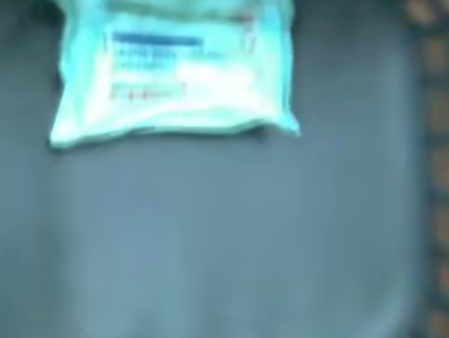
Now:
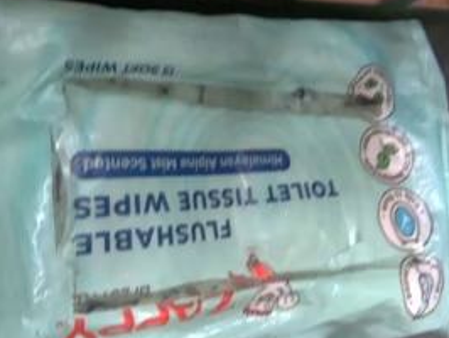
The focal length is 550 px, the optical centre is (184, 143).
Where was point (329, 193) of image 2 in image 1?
[219, 56]
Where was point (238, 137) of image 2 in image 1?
[179, 31]
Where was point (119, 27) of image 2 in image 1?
out of view
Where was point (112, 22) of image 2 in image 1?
out of view
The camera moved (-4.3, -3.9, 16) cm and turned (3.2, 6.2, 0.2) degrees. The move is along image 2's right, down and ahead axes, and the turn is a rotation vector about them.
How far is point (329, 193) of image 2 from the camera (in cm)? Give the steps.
In image 1: (219, 56)
Lens distortion: small
Without the rotation = (219, 56) rotated by (-3.2, -6.2, -0.2) degrees = (159, 87)
Disparity in x = 159 − 329 = -170 px
Pixels from centre = 159 − 184 = -25 px
Depth = (focal length × move right − pixels from centre × move ahead) / disparity = (550 × (-4.3) − (-25) × 16) / (-170) = (-2365 − (-400)) / (-170) = -1965 / (-170) = 11.6 cm
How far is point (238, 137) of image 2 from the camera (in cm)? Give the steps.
In image 1: (179, 31)
Lens distortion: small
Without the rotation = (179, 31) rotated by (-3.2, -6.2, -0.2) degrees = (119, 62)
Disparity in x = 119 − 238 = -119 px
Pixels from centre = 119 − 184 = -65 px
Depth = (focal length × move right − pixels from centre × move ahead) / disparity = (550 × (-4.3) − (-65) × 16) / (-119) = (-2365 − (-1040)) / (-119) = -1325 / (-119) = 11.1 cm
